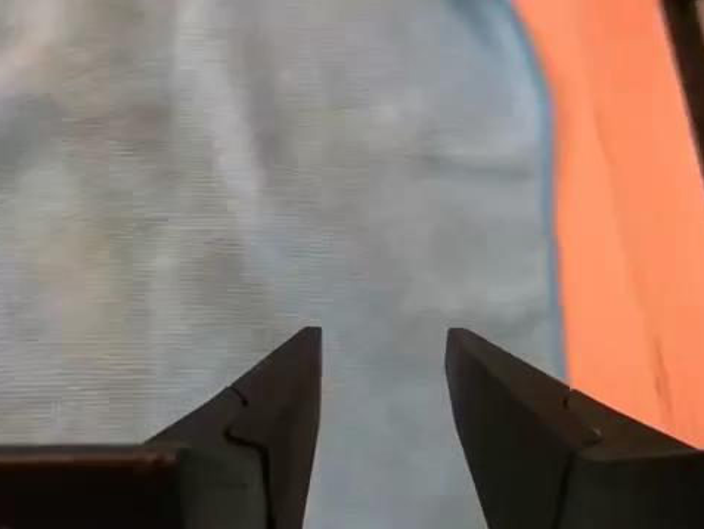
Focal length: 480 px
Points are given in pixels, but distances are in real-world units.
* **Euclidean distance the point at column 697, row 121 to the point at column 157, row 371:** 25.3 centimeters.
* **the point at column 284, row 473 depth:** 6.8 centimeters.
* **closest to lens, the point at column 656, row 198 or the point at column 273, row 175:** The point at column 273, row 175.
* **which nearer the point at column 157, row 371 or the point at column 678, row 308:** The point at column 157, row 371.
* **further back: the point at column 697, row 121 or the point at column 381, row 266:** The point at column 697, row 121.
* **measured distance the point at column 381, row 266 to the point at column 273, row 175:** 5.0 centimeters.
